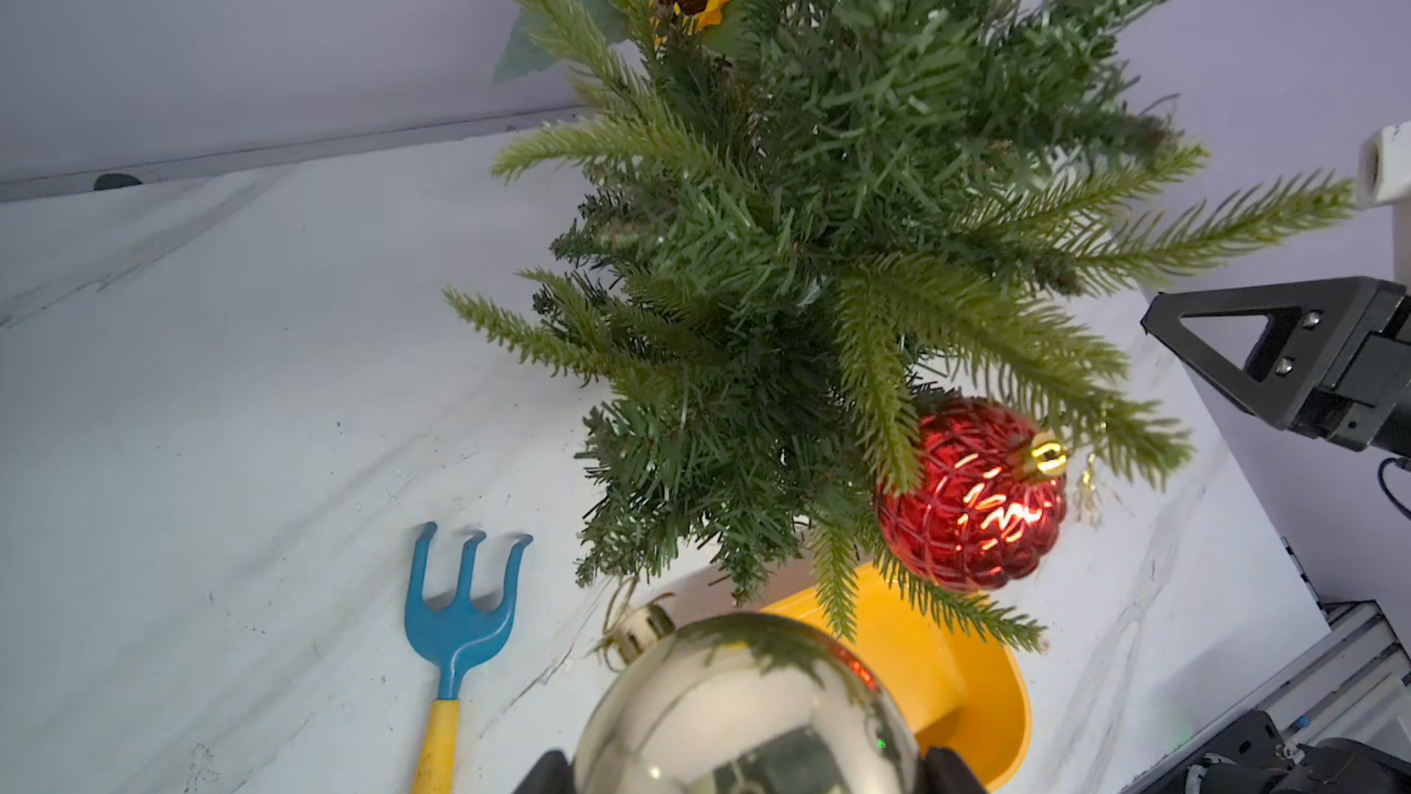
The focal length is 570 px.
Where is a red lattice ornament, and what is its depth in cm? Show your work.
Location: (973, 532)
Opposite edges: (925, 469), (1053, 545)
Apparent span = √((1053 − 925)² + (545 − 469)²) = 149 px
Actual span ≈ 4.3 cm
Distance = focal length × actual span / apparent span = 570 × 4.3 / 149 = 16.4 cm
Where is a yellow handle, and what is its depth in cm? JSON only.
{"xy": [436, 768], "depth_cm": 36.1}
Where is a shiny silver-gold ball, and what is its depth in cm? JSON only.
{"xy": [747, 757], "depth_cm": 7.1}
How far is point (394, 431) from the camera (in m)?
0.427
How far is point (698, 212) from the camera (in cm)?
17.2
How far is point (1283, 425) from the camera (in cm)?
27.5
